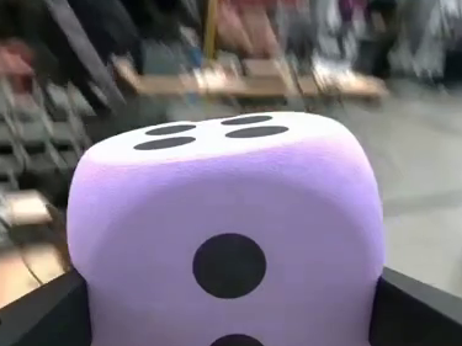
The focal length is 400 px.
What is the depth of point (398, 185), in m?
3.219
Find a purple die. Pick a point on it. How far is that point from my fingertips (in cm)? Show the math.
Where the fingertips would meet: pixel (226, 280), depth ≈ 10.9 cm
Purple die: pixel (226, 216), depth ≈ 8.8 cm
Ahead = object depth - fingertip depth = 8.8 - 10.9 = -2.1 cm
Right of the fingertips ≈ -0.2 cm
Down from the fingertips ≈ -1.8 cm
Total distance = sqrt(ahead^2 + right^2 + down^2) = sqrt((-2.1)^2 + (-0.2)^2 + (-1.8)^2) = 2.8 cm
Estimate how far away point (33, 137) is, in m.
2.136
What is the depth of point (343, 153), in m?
0.091
